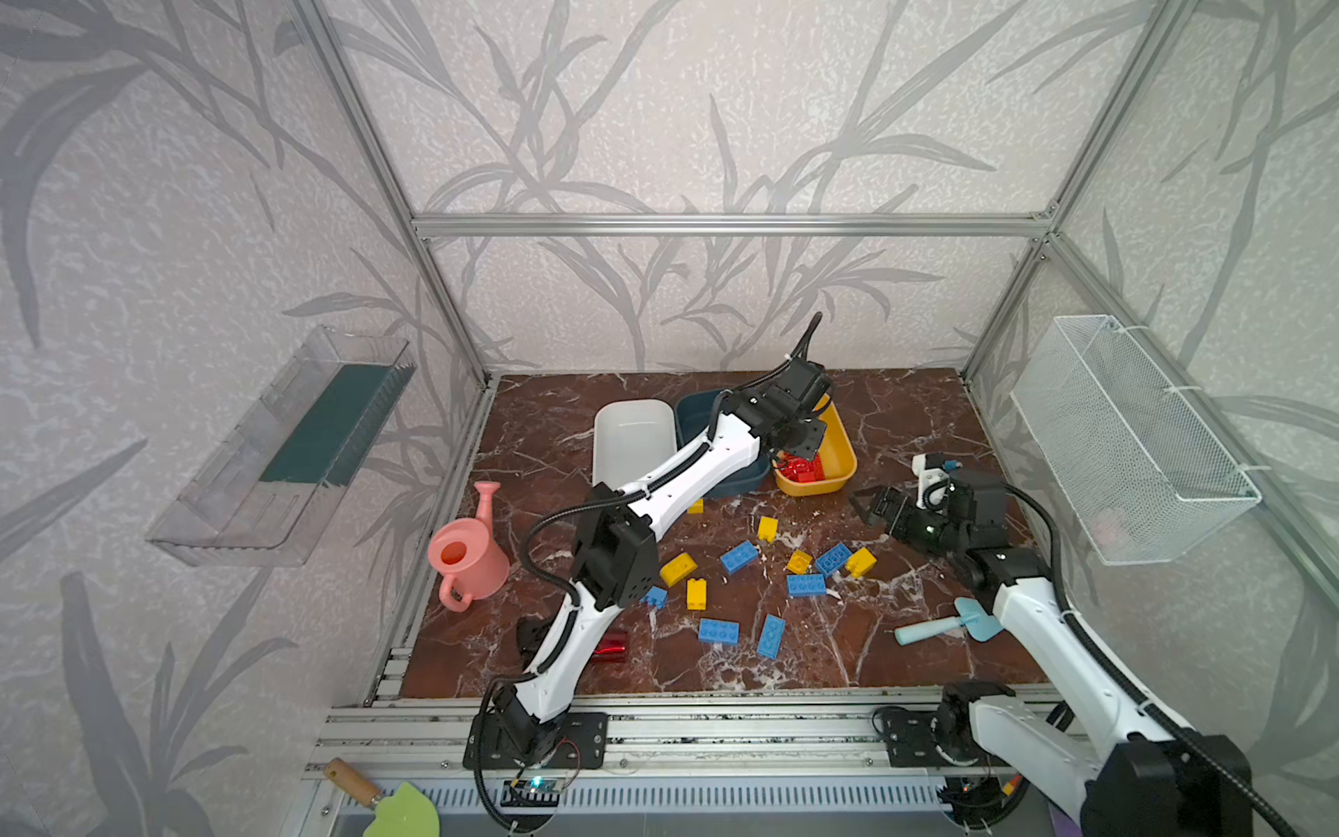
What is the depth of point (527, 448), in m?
1.10
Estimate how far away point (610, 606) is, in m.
0.58
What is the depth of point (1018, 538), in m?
0.97
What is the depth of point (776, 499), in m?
1.02
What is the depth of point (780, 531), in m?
0.97
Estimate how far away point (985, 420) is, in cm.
119.9
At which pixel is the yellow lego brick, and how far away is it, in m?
(696, 591), 0.869 m
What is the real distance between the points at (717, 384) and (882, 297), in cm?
41.4
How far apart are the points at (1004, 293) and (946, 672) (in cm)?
76.4
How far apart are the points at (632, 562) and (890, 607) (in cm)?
55.2
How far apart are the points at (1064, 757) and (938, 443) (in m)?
0.68
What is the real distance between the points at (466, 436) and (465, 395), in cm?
10.5
